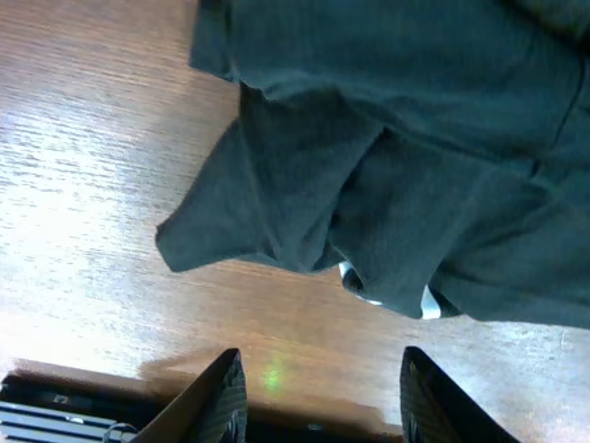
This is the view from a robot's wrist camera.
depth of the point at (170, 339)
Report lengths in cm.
29.4
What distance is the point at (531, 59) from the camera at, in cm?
15.7
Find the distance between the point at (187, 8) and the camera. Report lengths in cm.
17.9
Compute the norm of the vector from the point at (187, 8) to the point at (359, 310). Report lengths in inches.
7.2
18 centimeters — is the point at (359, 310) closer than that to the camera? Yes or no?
No
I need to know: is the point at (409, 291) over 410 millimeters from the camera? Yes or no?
No
